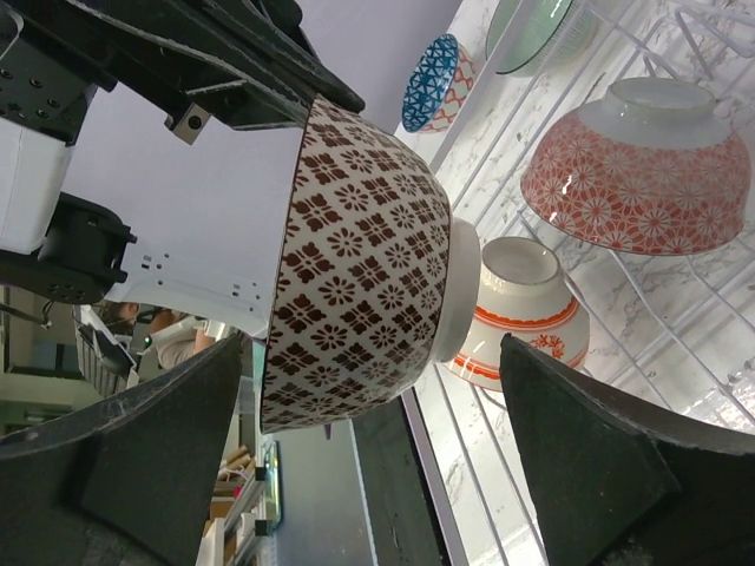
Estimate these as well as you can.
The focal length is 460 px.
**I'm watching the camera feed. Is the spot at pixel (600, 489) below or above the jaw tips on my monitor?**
In the image, the spot at pixel (600, 489) is below the jaw tips.

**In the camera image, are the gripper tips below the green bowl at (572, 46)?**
Yes.

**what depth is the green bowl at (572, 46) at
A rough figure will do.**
Roughly 407 millimetres.

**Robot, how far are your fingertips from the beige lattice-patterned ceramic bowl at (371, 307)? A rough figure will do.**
Around 32 millimetres to the beige lattice-patterned ceramic bowl at (371, 307).

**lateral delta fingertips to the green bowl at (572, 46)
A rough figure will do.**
180 millimetres right.

